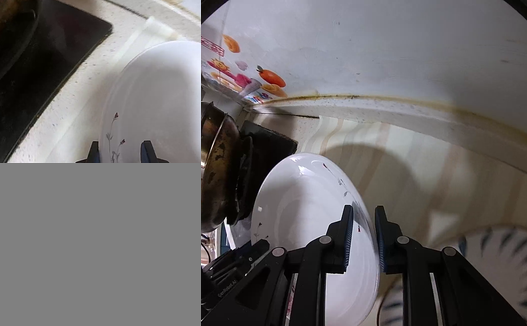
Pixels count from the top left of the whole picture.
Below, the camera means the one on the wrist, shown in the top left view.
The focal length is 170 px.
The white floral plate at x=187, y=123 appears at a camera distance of 6.4 inches.
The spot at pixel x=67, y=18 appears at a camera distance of 10.1 inches.
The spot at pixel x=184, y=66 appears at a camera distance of 7.0 inches.
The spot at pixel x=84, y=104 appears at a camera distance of 7.7 inches.
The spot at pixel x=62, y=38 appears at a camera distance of 9.3 inches.
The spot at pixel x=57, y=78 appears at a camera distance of 8.1 inches.
